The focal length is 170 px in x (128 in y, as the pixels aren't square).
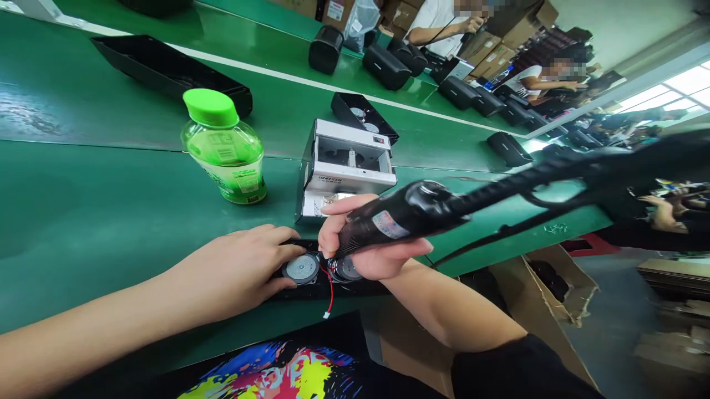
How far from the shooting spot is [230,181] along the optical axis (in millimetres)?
206

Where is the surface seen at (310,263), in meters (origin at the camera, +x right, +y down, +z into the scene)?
(-0.055, 0.115, 0.247)

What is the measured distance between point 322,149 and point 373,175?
0.10 meters

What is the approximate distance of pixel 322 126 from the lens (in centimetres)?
24.6

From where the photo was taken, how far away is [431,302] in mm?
205

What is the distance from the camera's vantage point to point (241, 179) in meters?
0.21

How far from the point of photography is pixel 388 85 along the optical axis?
0.70 m

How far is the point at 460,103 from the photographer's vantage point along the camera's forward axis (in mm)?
1257

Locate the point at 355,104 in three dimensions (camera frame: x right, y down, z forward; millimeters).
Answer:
(20, -371, 489)

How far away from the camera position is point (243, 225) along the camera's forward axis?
0.923ft

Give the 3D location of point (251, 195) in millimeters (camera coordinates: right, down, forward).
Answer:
(-151, -15, 267)

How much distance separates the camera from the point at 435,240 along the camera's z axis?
46.0cm

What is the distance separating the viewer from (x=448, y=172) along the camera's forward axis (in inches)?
35.77
